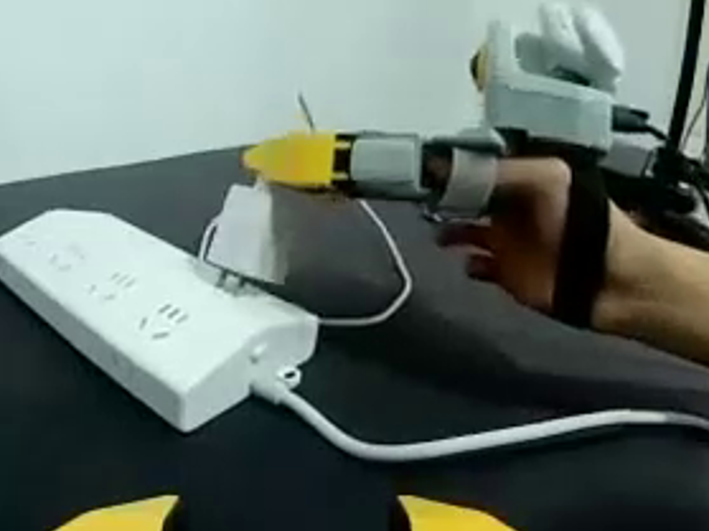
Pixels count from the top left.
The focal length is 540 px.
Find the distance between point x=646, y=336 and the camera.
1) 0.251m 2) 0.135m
1
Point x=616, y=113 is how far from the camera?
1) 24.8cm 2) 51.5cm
1
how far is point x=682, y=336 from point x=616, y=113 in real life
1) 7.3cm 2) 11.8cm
2
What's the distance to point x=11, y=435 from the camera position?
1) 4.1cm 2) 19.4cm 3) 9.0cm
2
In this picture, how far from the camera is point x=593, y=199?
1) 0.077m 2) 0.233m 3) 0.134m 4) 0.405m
2
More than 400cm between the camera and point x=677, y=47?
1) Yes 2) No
2
